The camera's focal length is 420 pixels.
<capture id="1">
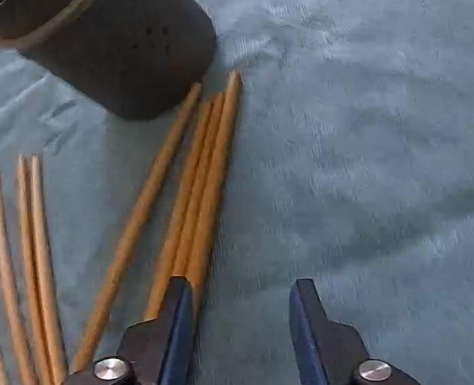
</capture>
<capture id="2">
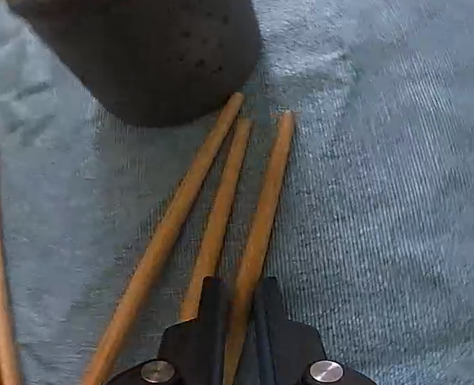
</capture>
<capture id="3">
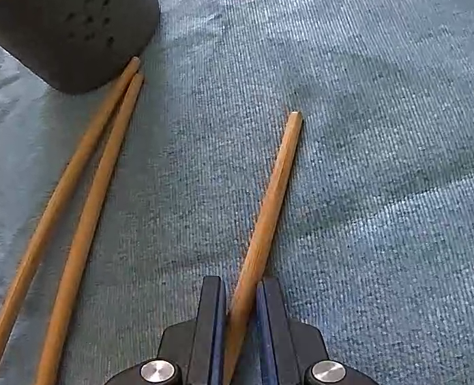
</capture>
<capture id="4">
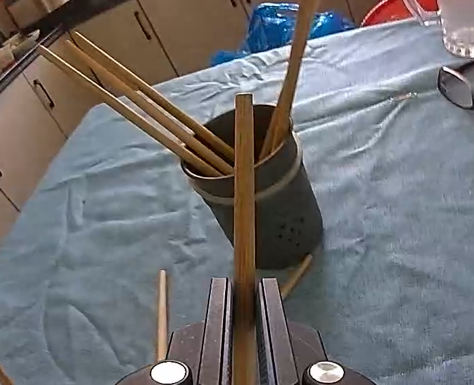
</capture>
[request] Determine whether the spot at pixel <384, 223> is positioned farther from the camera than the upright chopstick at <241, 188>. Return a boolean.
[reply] True
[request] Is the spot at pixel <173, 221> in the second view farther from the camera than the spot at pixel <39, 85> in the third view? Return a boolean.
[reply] False
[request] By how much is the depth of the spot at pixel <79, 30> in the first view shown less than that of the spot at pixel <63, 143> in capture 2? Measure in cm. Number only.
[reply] 2.4
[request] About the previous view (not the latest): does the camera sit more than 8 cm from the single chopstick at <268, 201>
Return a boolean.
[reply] True
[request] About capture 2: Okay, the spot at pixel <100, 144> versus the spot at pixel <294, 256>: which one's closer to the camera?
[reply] spot at pixel <294, 256>
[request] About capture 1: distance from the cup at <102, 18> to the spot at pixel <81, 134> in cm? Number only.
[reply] 10.1
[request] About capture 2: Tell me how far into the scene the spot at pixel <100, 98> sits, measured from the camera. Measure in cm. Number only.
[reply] 14.9
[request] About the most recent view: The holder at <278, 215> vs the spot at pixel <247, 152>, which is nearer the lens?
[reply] spot at pixel <247, 152>
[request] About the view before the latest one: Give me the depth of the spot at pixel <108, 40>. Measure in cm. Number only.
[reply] 17.5
